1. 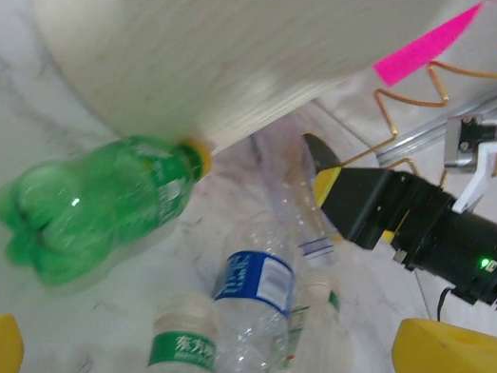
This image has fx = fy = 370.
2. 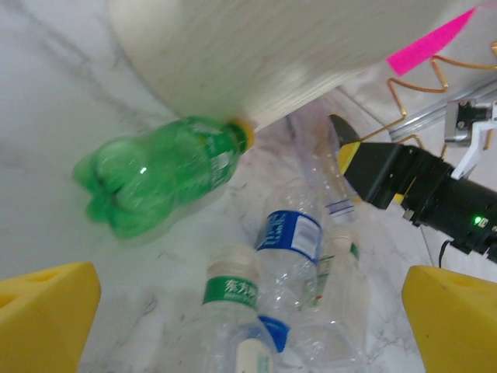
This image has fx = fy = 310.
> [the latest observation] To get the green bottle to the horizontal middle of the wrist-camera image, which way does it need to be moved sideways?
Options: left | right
right
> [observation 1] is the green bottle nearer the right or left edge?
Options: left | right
left
